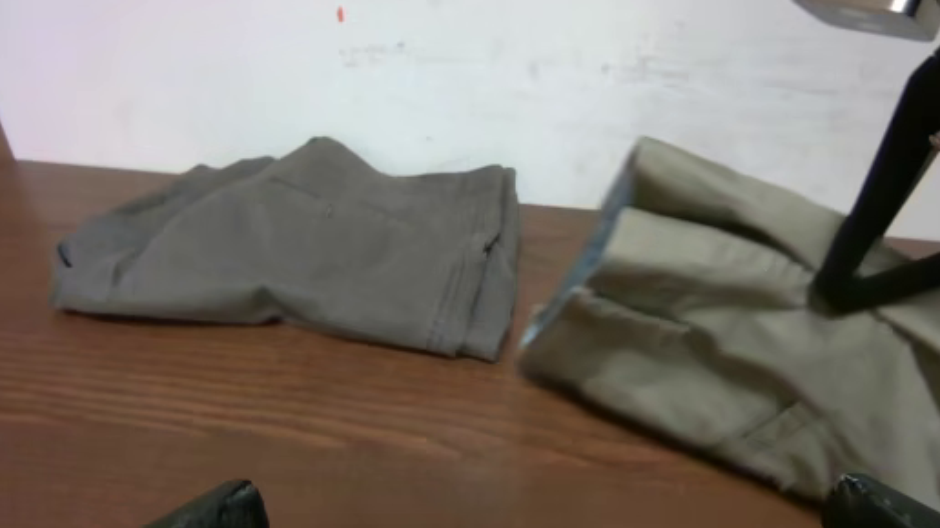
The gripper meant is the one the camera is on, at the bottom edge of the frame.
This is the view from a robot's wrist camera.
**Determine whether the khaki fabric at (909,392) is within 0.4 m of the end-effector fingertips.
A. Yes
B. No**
A

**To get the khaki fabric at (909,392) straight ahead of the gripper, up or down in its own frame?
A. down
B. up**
A

